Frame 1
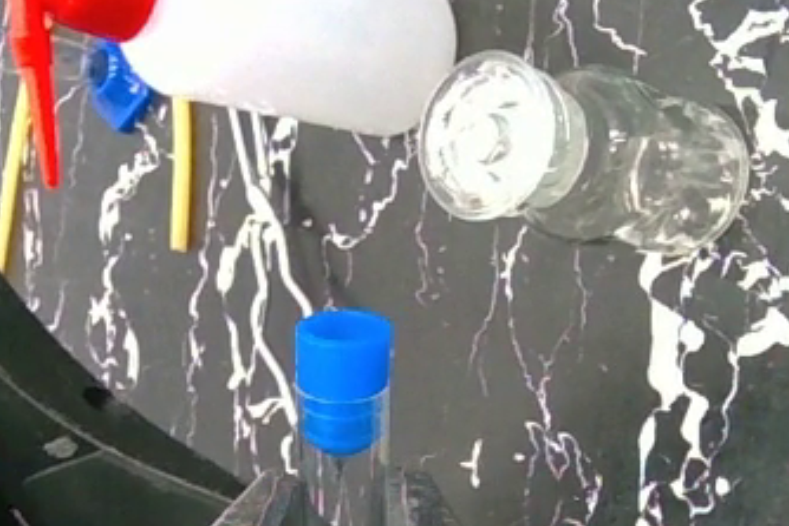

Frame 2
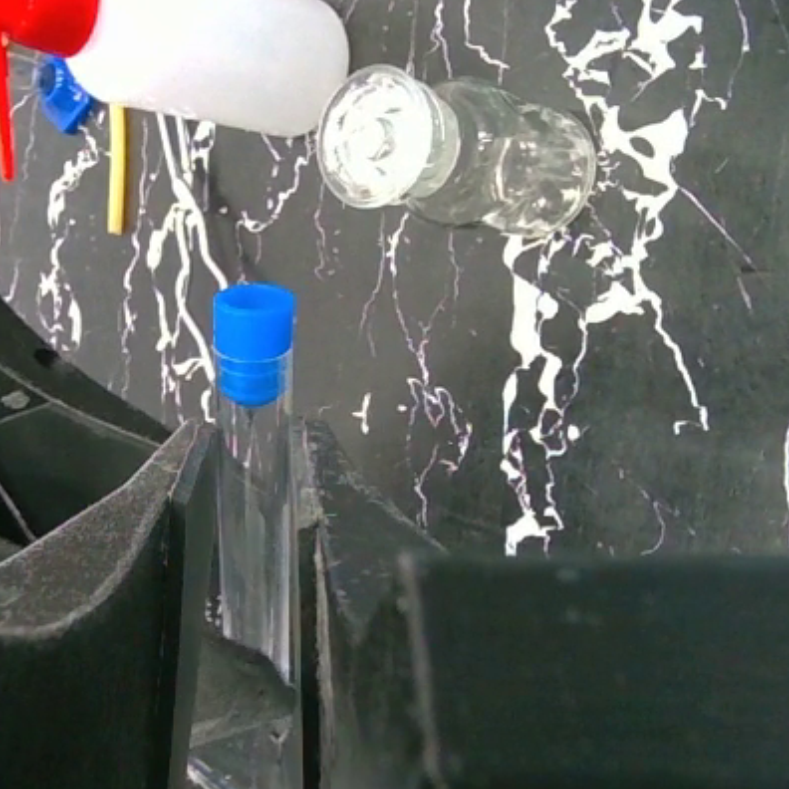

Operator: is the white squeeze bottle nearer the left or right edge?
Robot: Left
